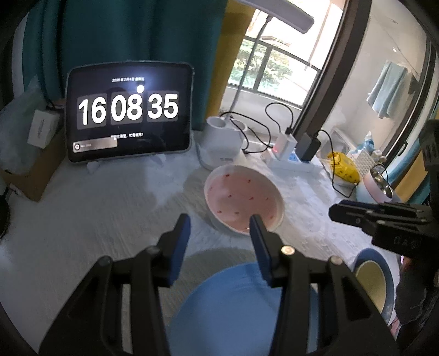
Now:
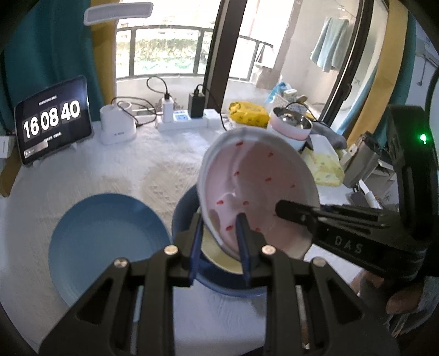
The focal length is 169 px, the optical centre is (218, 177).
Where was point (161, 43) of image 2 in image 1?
hidden
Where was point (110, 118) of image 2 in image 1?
[220, 137]
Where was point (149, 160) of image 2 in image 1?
hidden
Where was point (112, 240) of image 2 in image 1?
[250, 313]
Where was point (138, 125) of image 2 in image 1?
[244, 152]
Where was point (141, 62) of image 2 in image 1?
hidden
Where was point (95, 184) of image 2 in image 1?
[211, 233]
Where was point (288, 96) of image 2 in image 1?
[375, 157]
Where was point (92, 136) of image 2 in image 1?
[184, 149]
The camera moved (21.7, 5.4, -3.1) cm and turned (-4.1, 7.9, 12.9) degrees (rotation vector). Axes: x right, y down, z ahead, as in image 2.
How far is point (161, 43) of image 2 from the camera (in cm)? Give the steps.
Same point in image 1: hidden, so can't triangulate
Depth by eye: about 107.3 cm
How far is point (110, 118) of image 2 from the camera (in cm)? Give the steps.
Same point in image 1: (220, 137)
Lens distortion: too large to triangulate
Depth by eye: about 34.8 cm
